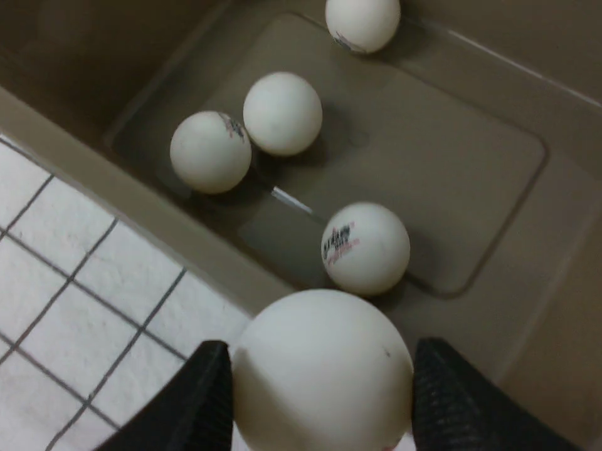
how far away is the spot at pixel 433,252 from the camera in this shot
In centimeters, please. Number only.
28.0
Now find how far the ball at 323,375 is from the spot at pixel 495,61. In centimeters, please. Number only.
27.0
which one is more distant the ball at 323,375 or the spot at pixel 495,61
spot at pixel 495,61
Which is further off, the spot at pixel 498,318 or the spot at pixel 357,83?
spot at pixel 357,83
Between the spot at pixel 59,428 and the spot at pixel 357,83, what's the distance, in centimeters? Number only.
23.4
